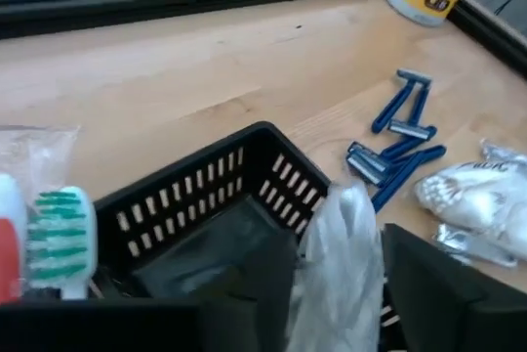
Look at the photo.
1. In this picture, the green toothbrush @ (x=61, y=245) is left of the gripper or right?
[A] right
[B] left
B
